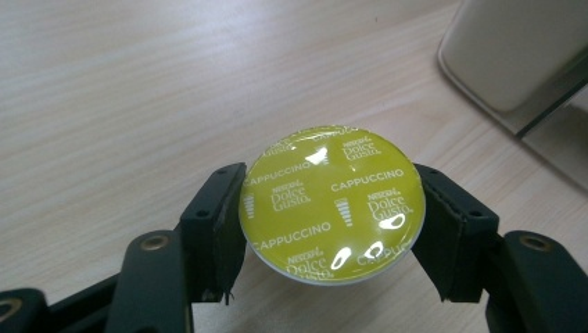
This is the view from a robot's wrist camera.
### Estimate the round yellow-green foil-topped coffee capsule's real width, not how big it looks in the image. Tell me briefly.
4.9 cm wide.

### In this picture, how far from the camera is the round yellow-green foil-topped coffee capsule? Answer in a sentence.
That's 7.8 cm.

